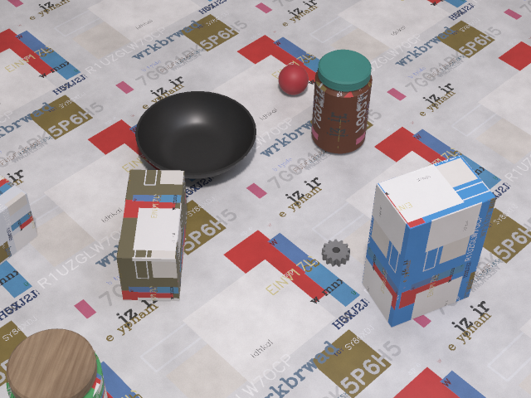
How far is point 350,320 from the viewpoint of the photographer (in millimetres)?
1053

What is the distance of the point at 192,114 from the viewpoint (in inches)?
49.00

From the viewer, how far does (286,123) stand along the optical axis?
4.124 ft

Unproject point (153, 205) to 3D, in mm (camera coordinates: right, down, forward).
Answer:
(-122, 7, 1061)

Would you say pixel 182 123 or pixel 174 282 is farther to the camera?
pixel 182 123

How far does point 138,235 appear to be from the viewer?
1.032 metres

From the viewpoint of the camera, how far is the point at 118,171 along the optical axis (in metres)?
1.197

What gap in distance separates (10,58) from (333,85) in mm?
474

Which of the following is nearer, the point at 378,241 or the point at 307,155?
the point at 378,241

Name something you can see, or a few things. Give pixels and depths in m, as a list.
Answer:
- ball (293, 79): 1.265 m
- box (426, 239): 0.952 m

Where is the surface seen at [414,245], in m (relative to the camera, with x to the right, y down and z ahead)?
(0.144, 0.045, 0.951)

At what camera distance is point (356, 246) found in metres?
1.122

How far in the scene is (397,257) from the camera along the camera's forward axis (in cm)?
97.6

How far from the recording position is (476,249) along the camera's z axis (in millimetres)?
1009

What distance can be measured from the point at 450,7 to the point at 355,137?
343 millimetres

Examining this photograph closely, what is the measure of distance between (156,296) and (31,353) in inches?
9.37

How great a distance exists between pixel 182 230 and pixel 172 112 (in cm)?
20.5

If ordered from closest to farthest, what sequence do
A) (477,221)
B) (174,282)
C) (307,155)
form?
(477,221) < (174,282) < (307,155)
